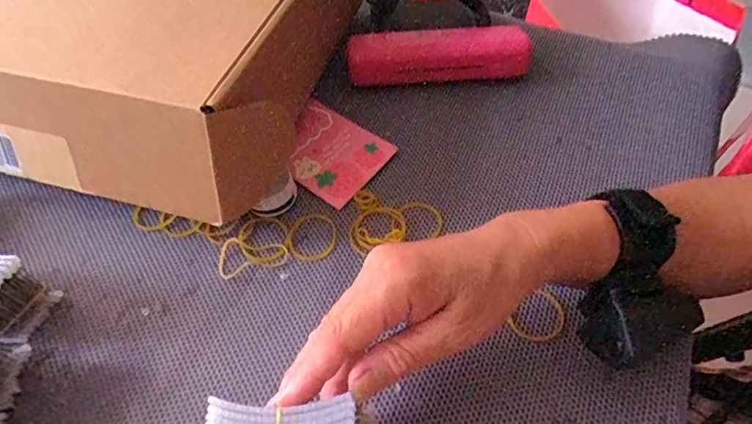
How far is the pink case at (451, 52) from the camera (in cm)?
41.1
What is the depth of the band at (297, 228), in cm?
35.3
